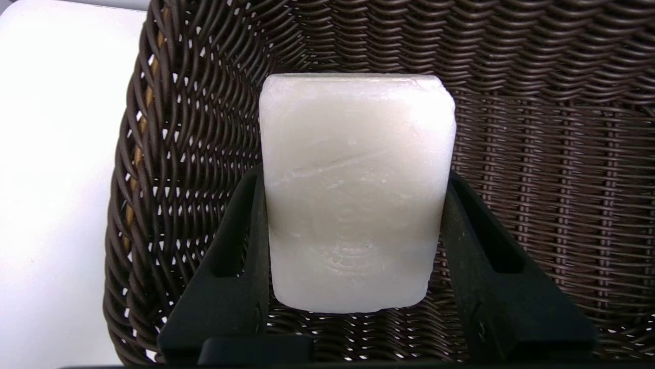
<question>Is the white soap bar located at [358, 128] over 4 centimetres across?</question>
<answer>Yes.</answer>
<question>Moving the white soap bar located at [358, 128] toward the dark brown basket located at [542, 63]: is that a move to the left or to the right in this view?</question>
<answer>right</answer>
<question>Toward the white soap bar located at [358, 128], does the dark brown basket located at [542, 63] need to move up or down in the image?</question>
<answer>down</answer>
